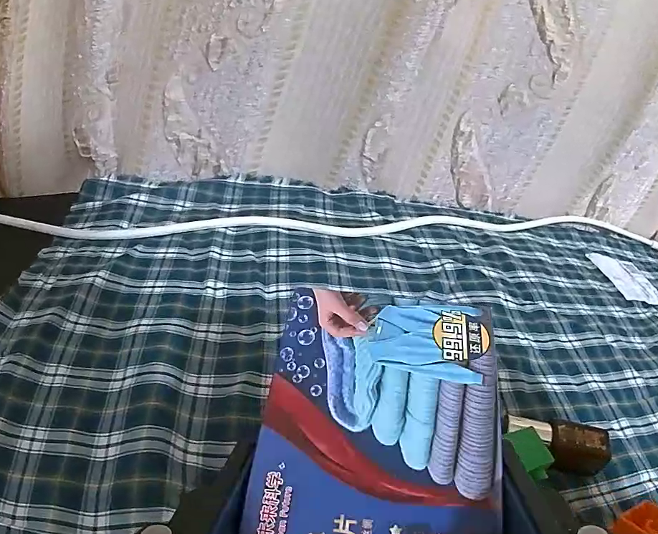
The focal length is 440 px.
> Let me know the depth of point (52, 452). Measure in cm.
About 15.0 centimetres.
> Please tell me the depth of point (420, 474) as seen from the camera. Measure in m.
About 0.090 metres.
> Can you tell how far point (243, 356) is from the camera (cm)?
About 21.7 centimetres.
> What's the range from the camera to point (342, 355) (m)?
About 0.114 metres.
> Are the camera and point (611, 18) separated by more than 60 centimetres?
No.
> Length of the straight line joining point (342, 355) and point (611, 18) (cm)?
About 39.1 centimetres.
